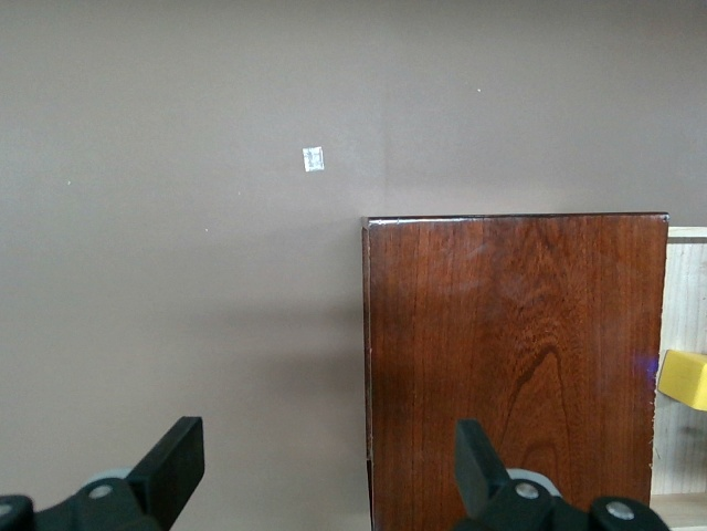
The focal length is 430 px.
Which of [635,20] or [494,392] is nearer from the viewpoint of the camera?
[494,392]

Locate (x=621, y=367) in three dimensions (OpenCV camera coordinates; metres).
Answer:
(0.233, 0.086, 0.374)

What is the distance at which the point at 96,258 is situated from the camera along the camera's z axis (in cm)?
55.5

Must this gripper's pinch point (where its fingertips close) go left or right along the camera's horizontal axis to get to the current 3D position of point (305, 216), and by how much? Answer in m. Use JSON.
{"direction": "left", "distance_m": 0.057}

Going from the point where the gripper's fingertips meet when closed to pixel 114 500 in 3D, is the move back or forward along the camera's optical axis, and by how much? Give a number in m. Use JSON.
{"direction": "back", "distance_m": 0.059}

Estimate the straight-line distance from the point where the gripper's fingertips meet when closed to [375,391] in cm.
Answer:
21.0

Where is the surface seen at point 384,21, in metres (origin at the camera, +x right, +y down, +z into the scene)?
(0.035, -0.311, 0.531)

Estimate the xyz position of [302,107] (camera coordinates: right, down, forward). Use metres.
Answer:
(-0.069, -0.205, 0.541)

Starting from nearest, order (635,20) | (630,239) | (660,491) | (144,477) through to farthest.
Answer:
(144,477)
(630,239)
(660,491)
(635,20)

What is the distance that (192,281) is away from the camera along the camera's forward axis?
56.2cm

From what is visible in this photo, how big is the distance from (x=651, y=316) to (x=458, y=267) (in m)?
0.176

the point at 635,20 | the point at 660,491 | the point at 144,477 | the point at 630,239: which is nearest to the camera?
the point at 144,477

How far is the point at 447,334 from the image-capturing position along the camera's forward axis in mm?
365

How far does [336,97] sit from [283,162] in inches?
4.13

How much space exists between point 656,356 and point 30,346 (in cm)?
72.6

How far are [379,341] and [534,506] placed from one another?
267 mm

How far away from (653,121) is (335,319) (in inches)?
19.40

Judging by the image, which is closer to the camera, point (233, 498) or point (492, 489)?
point (492, 489)

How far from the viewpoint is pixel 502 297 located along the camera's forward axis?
36.3 centimetres

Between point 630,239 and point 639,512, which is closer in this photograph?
point 639,512

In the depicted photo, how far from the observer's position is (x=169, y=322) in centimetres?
56.7

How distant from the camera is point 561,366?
14.65 inches

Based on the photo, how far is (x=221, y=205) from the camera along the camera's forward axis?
1.811ft

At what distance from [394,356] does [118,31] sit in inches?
20.33

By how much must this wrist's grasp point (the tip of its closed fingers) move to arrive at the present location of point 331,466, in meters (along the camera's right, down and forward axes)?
(-0.025, 0.212, 0.433)

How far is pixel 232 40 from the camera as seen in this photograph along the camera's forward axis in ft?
1.733

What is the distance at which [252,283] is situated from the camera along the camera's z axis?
0.565m
